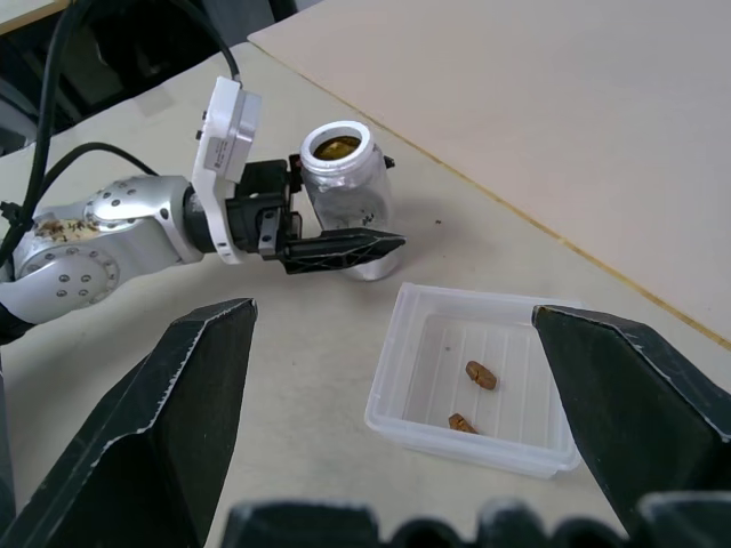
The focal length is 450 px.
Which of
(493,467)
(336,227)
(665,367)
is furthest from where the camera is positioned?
(336,227)

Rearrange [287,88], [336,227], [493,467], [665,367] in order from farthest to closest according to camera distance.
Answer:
[287,88]
[336,227]
[493,467]
[665,367]

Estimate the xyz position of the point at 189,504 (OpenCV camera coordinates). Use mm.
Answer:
(-25, 34, 66)

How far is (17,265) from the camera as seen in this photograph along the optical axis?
0.27 metres

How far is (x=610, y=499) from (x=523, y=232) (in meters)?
0.28

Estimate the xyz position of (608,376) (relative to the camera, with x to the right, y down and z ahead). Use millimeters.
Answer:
(42, 17, 76)

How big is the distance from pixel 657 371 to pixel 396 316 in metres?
0.22

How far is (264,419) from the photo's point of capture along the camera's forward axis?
285 mm

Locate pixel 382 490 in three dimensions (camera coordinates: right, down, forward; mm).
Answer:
(11, 117, 245)

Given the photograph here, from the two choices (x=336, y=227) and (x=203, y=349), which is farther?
(x=336, y=227)

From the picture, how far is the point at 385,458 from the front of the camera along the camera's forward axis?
256 mm

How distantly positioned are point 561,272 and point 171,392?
29.5cm

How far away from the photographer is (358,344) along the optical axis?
30.7 cm

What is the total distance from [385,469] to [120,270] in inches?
8.17

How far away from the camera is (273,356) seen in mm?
313

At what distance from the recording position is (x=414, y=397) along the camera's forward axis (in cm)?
27.5

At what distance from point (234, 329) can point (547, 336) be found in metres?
0.07

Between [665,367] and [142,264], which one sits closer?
[665,367]

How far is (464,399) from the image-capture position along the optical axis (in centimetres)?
26.7

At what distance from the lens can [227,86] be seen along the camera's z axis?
0.25 metres

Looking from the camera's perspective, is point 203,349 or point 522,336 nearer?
point 203,349

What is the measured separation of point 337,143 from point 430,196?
4.56 inches

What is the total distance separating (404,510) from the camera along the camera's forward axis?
236 mm
